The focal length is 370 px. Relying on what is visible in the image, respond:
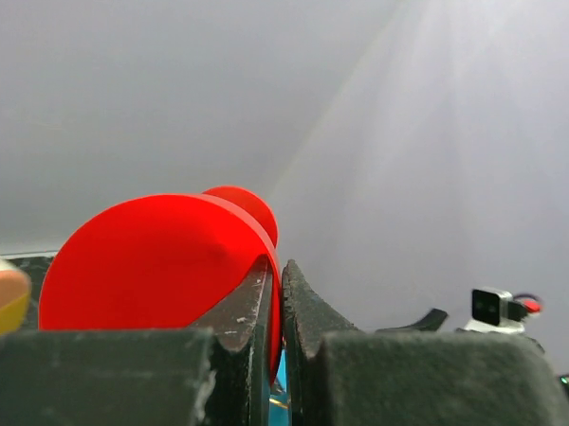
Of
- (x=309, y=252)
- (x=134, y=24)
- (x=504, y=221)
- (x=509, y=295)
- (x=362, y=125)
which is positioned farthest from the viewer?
(x=309, y=252)

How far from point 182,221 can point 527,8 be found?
0.811 meters

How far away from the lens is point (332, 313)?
0.286 feet

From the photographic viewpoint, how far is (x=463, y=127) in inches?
29.53

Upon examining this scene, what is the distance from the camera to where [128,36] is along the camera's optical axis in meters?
0.624

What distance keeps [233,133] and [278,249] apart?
0.381 meters

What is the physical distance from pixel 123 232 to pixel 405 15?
2.961 feet

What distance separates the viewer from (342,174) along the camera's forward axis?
95.8 centimetres

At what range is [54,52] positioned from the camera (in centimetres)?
57.4

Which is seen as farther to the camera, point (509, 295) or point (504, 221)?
point (504, 221)

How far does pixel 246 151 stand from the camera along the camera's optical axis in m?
0.968

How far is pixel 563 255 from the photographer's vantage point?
64.3 cm

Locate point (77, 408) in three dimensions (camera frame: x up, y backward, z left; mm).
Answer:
(-16, -29, 17)

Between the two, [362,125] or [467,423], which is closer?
[467,423]

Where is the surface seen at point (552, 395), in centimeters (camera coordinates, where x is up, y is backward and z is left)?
(-1.5, -3.1, -2.3)

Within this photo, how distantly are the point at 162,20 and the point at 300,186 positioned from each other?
0.558m

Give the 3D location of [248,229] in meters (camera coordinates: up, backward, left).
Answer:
(-0.006, -0.140, 0.013)

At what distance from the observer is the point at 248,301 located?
0.313 feet

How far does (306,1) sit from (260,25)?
109 mm

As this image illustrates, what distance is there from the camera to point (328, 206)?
986 mm

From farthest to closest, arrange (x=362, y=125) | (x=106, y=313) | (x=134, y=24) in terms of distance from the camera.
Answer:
(x=362, y=125), (x=134, y=24), (x=106, y=313)

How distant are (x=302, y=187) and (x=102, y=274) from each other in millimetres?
929

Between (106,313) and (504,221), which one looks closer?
(106,313)
